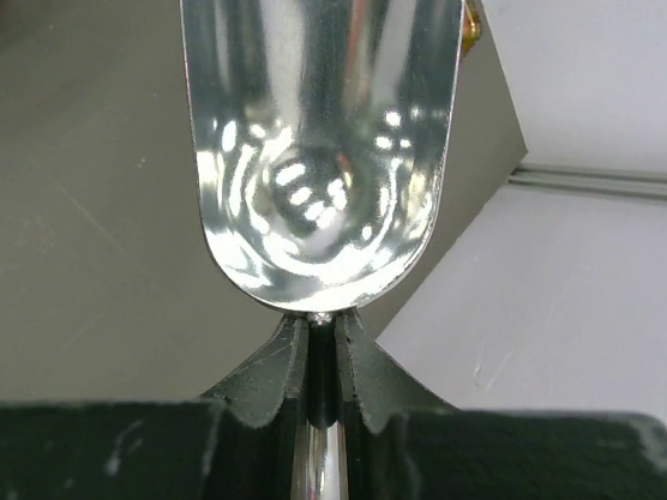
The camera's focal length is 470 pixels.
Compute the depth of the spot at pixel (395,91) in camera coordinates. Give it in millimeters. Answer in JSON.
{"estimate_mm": 124}

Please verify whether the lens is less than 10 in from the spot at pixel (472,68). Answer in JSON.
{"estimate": false}

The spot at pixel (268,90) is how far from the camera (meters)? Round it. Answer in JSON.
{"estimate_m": 0.12}

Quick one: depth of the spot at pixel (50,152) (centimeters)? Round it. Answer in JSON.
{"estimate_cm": 35}

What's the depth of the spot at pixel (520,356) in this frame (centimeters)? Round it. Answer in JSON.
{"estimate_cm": 53}

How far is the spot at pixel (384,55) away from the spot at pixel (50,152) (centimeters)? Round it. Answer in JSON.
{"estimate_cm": 32}

